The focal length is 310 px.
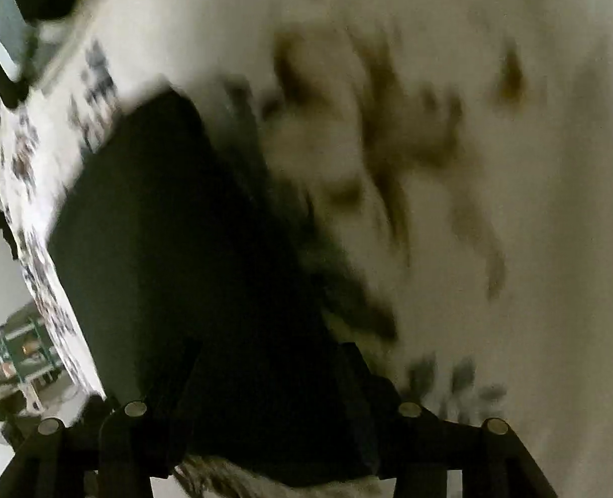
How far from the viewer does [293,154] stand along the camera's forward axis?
0.490ft

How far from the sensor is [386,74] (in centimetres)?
11.6

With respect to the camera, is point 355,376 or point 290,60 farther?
point 290,60

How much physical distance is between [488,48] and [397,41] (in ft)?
0.131

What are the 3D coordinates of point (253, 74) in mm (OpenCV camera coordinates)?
(-26, -95, 146)

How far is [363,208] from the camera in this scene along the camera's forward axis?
0.140 metres

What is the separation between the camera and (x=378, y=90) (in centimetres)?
12.0

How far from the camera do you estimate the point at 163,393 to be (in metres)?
0.080

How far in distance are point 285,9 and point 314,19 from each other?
20 mm

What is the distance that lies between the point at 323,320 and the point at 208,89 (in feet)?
0.501

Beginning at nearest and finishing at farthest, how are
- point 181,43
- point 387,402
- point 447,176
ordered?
1. point 387,402
2. point 447,176
3. point 181,43

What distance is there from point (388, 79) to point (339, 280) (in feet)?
0.330

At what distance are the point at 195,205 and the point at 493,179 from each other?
0.476 feet

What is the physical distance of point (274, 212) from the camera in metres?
0.165

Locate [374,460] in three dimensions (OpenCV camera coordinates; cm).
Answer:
(1.9, 5.3, 6.3)

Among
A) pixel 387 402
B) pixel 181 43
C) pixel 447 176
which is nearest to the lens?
pixel 387 402

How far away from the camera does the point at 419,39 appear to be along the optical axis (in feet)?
0.339

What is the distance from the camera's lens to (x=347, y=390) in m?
0.089

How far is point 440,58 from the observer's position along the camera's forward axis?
0.102m

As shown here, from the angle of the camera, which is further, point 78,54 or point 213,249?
point 78,54

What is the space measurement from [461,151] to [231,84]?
0.411 ft

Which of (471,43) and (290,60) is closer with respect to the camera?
(471,43)

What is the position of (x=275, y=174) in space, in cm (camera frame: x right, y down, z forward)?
(-1.6, -3.9, 15.8)
